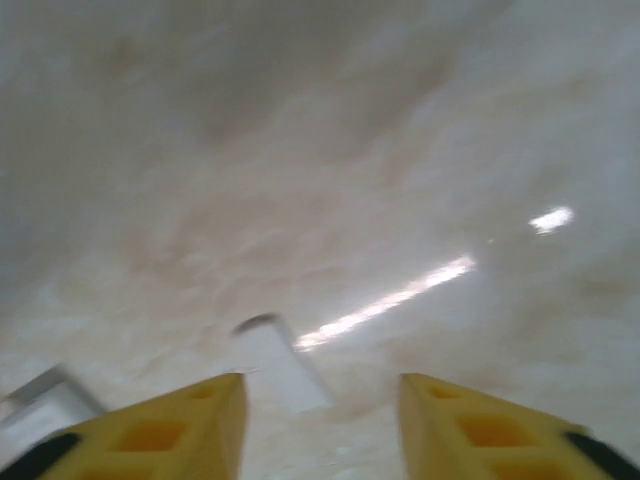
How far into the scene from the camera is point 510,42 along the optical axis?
13.5 cm

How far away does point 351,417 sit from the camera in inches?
8.13

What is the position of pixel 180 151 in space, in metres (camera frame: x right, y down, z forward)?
(-0.058, -0.038, 0.162)

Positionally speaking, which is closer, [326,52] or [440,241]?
[326,52]

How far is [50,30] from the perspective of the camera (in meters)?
0.149

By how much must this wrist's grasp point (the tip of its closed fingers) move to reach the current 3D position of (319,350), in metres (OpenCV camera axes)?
(-0.001, 0.017, 0.099)

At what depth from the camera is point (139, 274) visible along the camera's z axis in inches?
7.36

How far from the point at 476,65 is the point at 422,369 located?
0.442ft

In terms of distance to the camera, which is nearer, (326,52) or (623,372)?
(326,52)

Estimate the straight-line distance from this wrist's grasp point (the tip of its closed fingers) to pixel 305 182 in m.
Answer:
0.091

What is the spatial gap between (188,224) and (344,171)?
0.073 metres

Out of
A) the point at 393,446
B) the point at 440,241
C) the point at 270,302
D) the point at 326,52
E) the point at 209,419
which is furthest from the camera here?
the point at 393,446

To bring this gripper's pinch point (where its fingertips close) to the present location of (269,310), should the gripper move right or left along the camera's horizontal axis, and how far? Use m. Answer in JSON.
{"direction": "left", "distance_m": 0.025}

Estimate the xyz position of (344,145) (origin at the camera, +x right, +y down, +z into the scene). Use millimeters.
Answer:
(9, -39, 154)

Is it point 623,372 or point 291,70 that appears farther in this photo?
point 623,372

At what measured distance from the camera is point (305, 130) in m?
0.154

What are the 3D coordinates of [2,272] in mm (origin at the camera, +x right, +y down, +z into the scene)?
(-159, 14, 195)

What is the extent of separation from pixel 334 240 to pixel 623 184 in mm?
114

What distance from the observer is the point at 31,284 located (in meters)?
0.196

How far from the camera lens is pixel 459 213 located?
0.160m

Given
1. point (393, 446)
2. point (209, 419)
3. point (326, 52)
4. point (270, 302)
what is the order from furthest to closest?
point (393, 446)
point (270, 302)
point (326, 52)
point (209, 419)

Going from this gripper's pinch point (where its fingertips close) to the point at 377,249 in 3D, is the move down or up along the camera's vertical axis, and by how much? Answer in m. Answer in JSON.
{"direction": "up", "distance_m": 0.033}

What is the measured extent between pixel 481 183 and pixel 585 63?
5.2 cm

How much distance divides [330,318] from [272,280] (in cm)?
3.3

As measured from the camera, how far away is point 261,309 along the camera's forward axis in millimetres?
187

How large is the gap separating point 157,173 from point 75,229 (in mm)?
52

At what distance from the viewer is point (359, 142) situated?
15.3 cm
